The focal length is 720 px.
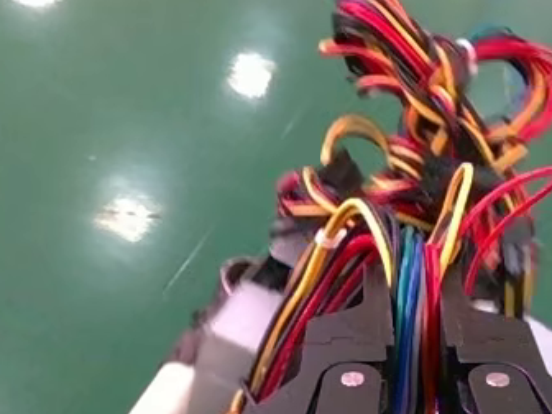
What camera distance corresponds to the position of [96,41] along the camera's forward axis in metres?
2.17

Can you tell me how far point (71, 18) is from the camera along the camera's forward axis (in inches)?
87.69

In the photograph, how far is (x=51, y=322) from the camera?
1450mm

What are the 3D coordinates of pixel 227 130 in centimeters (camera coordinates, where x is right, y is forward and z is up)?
(-12.2, 197.7, 20.1)

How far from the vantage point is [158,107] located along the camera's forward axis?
2.00 metres

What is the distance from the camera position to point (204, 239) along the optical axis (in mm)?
1680

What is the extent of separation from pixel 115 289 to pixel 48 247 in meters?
0.18

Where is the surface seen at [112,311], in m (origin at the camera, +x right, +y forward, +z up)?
(-0.327, 1.492, -0.214)

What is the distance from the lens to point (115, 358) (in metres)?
1.41

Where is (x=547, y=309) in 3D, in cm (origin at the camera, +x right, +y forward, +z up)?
(67.9, 170.8, -25.4)

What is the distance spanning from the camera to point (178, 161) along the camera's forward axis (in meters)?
1.85

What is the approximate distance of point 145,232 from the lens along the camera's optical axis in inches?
65.39

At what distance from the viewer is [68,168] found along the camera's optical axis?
177.4 centimetres
